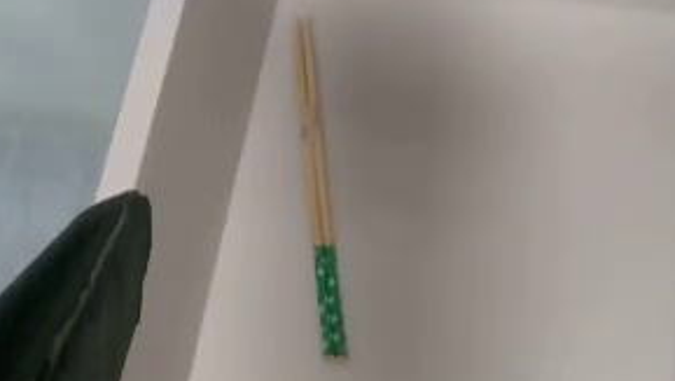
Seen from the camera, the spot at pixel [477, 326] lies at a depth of 47 cm.
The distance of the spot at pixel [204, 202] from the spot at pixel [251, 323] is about 8 cm.
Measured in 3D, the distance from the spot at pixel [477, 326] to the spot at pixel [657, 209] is 14 cm.
